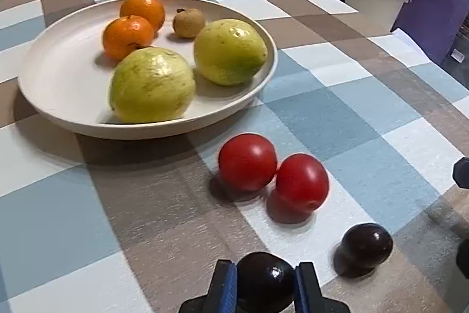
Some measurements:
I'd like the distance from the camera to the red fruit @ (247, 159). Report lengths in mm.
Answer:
174 millimetres
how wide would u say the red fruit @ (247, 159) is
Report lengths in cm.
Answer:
3.0 centimetres
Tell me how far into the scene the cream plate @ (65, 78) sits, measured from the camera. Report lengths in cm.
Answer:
22.0 centimetres
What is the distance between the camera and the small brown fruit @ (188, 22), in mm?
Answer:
267 millimetres
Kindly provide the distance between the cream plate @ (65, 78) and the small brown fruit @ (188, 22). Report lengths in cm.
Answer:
11.4 centimetres
